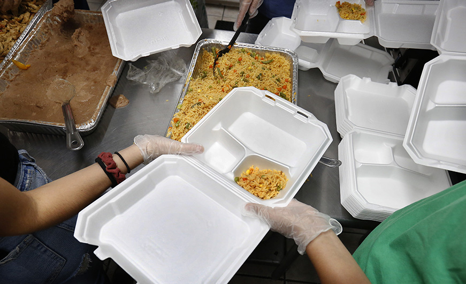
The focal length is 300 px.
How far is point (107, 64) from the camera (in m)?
0.837
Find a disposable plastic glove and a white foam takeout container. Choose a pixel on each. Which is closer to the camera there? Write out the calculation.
Disposable plastic glove: at (294, 221), depth ≈ 56.6 cm
White foam takeout container: at (379, 150), depth ≈ 74.3 cm
Compare the depths: 56.6 < 74.3
Closer to the camera: disposable plastic glove
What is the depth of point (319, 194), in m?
0.704
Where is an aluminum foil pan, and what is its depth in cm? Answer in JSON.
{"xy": [247, 46], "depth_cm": 86.8}
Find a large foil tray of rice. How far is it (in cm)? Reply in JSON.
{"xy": [230, 78], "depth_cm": 81.3}
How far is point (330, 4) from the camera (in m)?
0.866
